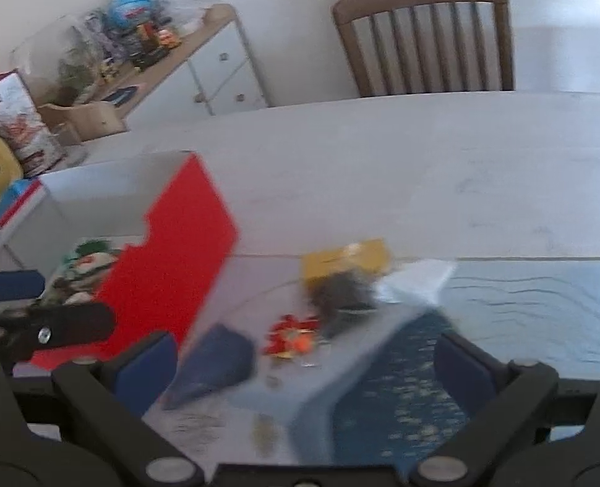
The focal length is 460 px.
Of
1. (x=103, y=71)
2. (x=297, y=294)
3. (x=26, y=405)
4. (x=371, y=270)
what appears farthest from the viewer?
(x=103, y=71)

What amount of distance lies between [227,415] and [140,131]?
64.7cm

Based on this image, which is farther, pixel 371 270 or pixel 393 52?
pixel 393 52

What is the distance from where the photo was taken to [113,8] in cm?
117.9

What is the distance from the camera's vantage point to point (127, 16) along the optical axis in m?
1.176

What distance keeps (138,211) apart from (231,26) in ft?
3.100

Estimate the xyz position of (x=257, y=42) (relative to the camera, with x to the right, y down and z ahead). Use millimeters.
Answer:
(-134, -621, 1329)

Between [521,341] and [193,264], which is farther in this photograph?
[193,264]

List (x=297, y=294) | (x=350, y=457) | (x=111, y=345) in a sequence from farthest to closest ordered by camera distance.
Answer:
(x=297, y=294)
(x=111, y=345)
(x=350, y=457)

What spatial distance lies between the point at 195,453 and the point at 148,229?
18.4 cm

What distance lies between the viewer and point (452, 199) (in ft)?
1.421

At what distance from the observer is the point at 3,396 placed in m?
0.068

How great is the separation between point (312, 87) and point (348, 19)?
33.0cm

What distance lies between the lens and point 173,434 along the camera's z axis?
0.337 meters

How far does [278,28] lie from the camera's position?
127.4 centimetres

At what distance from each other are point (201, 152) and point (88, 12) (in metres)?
0.893

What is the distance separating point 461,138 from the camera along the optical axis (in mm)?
498

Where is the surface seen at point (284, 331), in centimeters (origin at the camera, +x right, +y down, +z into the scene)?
(-1.2, 7.0, 36.3)

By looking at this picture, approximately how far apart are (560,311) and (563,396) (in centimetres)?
27.3

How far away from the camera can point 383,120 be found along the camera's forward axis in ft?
1.886

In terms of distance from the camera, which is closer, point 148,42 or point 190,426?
point 190,426

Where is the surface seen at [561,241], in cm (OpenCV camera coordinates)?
(22.5, 0.0, 35.2)

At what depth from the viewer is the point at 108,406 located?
0.072 meters
